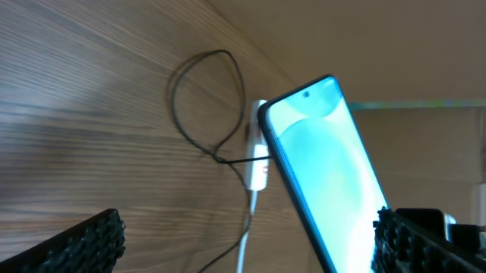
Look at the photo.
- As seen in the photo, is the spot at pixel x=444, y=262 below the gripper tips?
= yes
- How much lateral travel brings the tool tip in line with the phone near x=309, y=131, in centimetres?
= right by 3.8
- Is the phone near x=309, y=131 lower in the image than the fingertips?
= no
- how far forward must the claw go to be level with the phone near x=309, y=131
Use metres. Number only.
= 0.055
